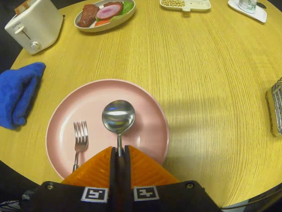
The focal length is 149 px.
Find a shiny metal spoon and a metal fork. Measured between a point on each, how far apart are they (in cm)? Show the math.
Shiny metal spoon: at (118, 117), depth ~ 15.9 cm
Metal fork: at (79, 138), depth ~ 21.0 cm
Difference across the image ~ 7.9 cm
Depth difference = 21.0 - 15.9 = 5.1 cm
Total distance = sqrt(difference across the image**2 + depth difference**2) = sqrt(7.9**2 + 5.1**2) = 9.4 cm
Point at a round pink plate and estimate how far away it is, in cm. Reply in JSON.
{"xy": [145, 134], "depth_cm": 18.9}
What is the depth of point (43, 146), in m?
0.23
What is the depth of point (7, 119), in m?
0.23
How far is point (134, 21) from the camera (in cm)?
35.0
